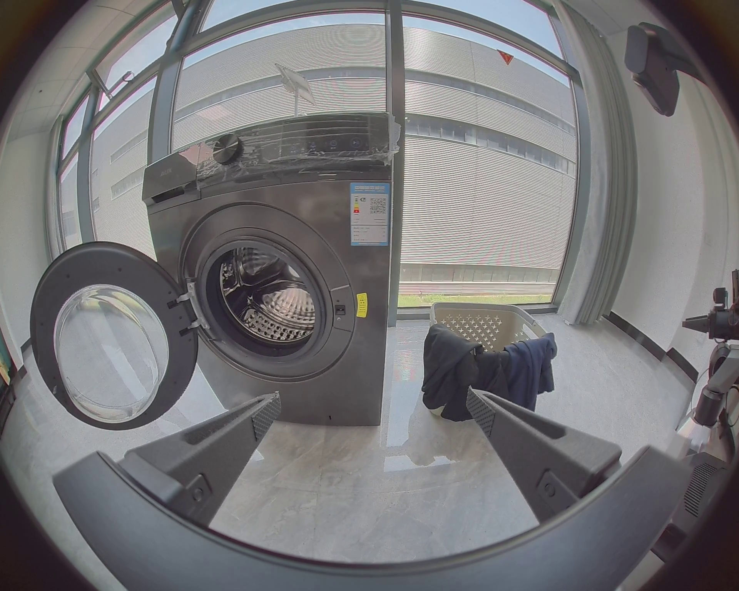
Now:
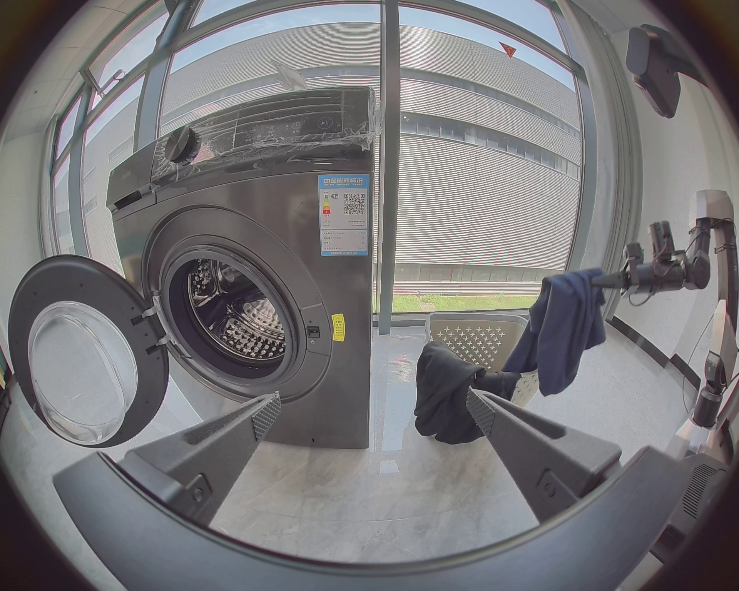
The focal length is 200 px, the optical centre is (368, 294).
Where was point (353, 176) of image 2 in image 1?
[378, 184]
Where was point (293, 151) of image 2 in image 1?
[331, 163]
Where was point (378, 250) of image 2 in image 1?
hidden
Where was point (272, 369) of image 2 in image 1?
[296, 348]
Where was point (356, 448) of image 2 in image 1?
[369, 426]
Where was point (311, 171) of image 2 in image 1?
[344, 179]
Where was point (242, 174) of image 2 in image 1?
[287, 179]
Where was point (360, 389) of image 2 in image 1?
[376, 362]
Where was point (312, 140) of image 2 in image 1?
[347, 155]
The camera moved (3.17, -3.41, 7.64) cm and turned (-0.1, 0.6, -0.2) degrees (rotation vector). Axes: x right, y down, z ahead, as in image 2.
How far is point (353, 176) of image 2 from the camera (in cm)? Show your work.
Match in image 1: (378, 184)
Lens distortion: too large to triangulate
Estimated depth ≈ 23.2 cm
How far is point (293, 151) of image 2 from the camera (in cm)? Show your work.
Match in image 1: (331, 163)
Lens distortion: too large to triangulate
Estimated depth ≈ 21.0 cm
